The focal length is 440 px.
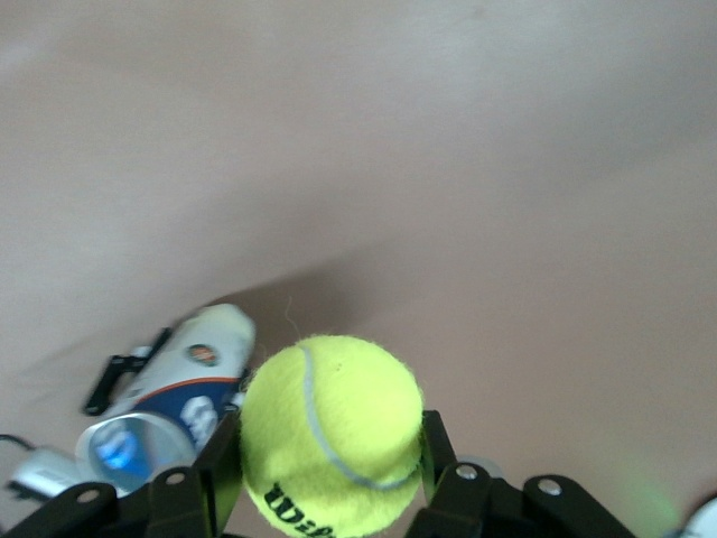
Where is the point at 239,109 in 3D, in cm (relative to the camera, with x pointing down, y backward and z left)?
(-15.6, -41.6, 11.7)

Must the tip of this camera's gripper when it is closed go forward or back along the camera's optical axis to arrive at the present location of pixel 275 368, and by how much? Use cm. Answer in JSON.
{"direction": "back", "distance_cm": 2.7}

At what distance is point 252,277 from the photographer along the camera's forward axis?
468 mm

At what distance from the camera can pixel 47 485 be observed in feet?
1.020

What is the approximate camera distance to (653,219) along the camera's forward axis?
1.491ft

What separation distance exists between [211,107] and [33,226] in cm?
22.8

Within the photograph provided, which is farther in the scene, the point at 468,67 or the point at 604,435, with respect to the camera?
the point at 604,435

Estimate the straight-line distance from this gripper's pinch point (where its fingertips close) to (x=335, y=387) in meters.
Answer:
0.045

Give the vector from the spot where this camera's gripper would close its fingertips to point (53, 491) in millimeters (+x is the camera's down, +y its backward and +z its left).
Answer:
(100, -147, 212)

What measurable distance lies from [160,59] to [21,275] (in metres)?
0.275

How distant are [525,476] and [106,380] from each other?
506mm

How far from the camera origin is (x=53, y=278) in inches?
18.22

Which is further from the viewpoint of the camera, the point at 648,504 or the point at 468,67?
the point at 648,504

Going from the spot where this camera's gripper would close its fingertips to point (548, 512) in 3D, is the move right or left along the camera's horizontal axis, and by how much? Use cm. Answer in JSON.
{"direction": "right", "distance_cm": 5.2}

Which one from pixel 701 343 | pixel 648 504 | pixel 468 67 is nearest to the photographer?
pixel 468 67

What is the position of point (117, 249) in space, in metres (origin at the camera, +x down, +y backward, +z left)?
(-0.023, -0.455, 0.258)

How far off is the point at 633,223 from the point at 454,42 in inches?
10.44

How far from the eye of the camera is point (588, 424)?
1.751 ft

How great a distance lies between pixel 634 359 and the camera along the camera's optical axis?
50.6 cm

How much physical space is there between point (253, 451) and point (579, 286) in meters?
0.445

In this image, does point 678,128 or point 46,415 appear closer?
point 678,128

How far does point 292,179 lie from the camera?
17.21 inches

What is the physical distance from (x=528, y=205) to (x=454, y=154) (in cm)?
9.5

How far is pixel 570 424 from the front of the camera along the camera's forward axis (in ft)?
1.749

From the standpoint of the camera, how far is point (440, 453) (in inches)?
4.89

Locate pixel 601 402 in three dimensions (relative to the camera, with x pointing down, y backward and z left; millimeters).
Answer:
(161, -524, -293)

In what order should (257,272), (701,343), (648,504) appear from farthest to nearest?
(648,504), (701,343), (257,272)
